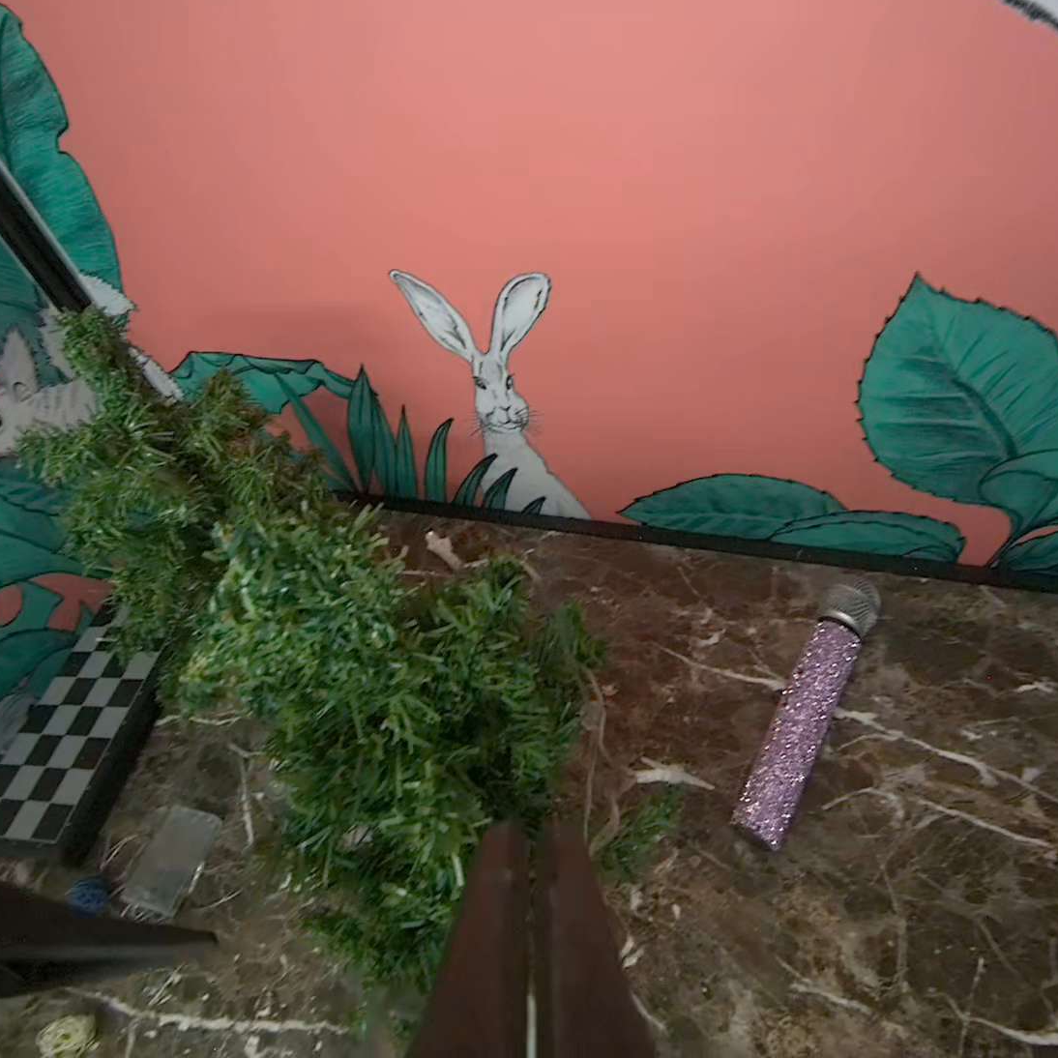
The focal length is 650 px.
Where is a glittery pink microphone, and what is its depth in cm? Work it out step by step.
Position in the image: (848, 608)
Opposite edges: (752, 837), (862, 581)
Size in the image = √((862 - 752)² + (837 - 581)²) = 279 px
Physical size ≈ 22.6 cm
Distance from the camera = focal length × physical size / size in the image = 650 × 22.6 / 279 = 52.7 cm
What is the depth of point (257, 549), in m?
0.218
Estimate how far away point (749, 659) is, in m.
0.600
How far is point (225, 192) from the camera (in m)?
0.647
